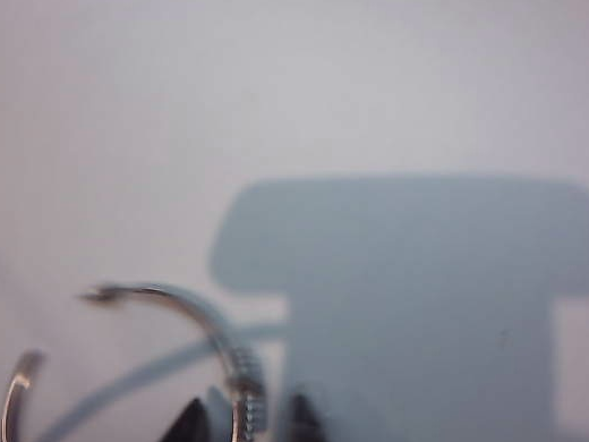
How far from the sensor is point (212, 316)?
0.346 feet

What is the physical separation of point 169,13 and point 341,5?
3.9 cm

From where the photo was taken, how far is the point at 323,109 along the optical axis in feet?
0.352

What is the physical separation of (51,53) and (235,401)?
88 millimetres

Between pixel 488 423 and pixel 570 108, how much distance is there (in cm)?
6.2

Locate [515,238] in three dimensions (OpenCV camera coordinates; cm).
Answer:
(4.2, 0.3, 9.8)

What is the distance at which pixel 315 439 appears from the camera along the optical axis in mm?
91

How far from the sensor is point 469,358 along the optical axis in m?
0.097

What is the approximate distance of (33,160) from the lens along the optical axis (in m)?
0.116

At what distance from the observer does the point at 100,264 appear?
111 millimetres

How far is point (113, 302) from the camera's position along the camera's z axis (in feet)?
0.358

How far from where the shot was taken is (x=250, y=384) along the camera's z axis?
0.335 ft

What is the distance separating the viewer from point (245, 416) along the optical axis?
9.0 centimetres

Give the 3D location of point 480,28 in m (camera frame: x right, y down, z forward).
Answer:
(0.038, -0.039, 0.104)

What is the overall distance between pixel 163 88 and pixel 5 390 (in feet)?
0.237

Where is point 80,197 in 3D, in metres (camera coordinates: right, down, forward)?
(-0.046, -0.005, 0.113)

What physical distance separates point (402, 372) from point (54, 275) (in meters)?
0.075

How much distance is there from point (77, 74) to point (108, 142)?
0.018 metres
